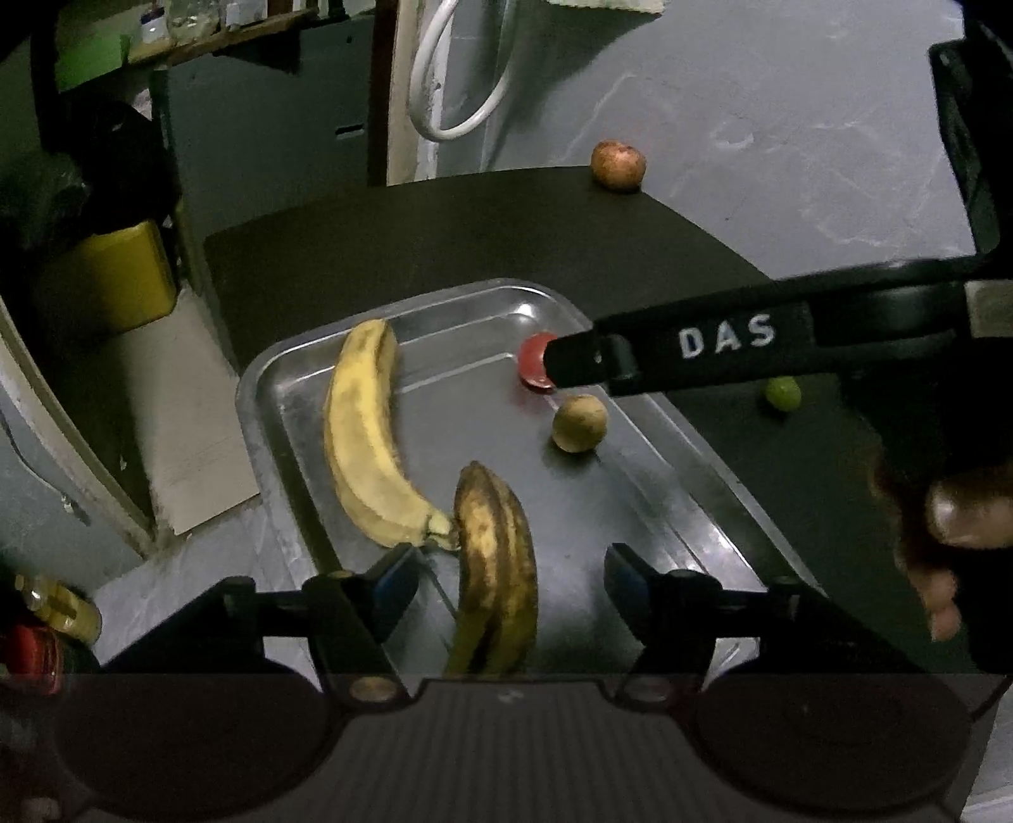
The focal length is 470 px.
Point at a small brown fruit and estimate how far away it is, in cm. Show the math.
Pixel: (580, 422)
Edge pixels: (553, 420), (607, 428)
Span in the image = √((607 - 553)² + (428 - 420)²) = 55 px
True span ≈ 2.7 cm
Distance from the camera = focal length · true span / span in the image = 470 · 2.7 / 55 = 23.1 cm
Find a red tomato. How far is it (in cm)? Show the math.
Pixel: (530, 364)
Edge pixels: (534, 388), (537, 332)
Span in the image = √((537 - 534)² + (388 - 332)²) = 56 px
True span ≈ 3.0 cm
Distance from the camera = focal length · true span / span in the image = 470 · 3.0 / 56 = 25.2 cm
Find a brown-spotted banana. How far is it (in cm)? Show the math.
Pixel: (497, 570)
Edge pixels: (460, 568), (536, 572)
Span in the image = √((536 - 460)² + (572 - 568)²) = 76 px
True span ≈ 2.8 cm
Distance from the camera = focal length · true span / span in the image = 470 · 2.8 / 76 = 17.3 cm
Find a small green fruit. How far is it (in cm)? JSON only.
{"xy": [784, 393], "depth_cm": 27.9}
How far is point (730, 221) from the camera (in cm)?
43.8
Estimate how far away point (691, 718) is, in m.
0.048
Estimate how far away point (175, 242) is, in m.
1.167
